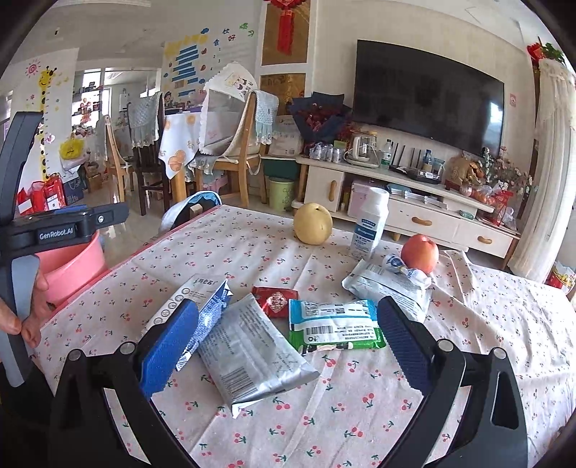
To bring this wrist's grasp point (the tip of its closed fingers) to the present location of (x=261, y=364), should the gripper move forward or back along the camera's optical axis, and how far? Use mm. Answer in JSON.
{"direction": "forward", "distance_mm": 55}

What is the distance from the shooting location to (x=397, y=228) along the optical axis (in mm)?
1361

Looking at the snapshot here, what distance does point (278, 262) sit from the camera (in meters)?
0.378

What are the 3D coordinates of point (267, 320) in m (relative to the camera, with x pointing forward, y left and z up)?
(0.241, 0.025, -0.094)

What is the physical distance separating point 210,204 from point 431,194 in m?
1.384

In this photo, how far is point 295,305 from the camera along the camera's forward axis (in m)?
0.270

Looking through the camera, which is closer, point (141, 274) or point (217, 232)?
point (141, 274)

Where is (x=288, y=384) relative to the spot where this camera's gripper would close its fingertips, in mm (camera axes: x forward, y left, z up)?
(42, 2, -97)

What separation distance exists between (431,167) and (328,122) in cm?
82.4

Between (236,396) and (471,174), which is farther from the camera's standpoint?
(471,174)

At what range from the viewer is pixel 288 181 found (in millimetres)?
1625

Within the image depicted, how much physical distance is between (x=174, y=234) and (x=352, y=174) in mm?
1281

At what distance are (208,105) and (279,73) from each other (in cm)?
77.4

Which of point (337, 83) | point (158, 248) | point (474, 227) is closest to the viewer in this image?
point (158, 248)

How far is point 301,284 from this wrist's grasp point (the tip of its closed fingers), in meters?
0.211

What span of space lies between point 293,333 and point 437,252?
30.0 centimetres

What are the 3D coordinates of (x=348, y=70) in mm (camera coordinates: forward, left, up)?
(1279, -443, 1264)

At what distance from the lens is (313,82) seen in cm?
142.9

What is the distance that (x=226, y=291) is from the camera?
267mm

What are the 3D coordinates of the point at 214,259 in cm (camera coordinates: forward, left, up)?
(37.6, 13.4, -3.8)

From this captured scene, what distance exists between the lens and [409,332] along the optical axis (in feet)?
0.243

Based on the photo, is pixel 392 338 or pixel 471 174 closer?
pixel 392 338

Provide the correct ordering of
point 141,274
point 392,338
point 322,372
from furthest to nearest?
point 141,274
point 322,372
point 392,338

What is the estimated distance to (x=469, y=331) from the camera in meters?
0.237

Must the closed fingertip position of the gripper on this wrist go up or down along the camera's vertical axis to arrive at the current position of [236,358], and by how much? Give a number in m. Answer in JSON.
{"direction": "down", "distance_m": 0.080}

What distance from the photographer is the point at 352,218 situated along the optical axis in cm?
145.0

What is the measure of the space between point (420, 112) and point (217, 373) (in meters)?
1.755
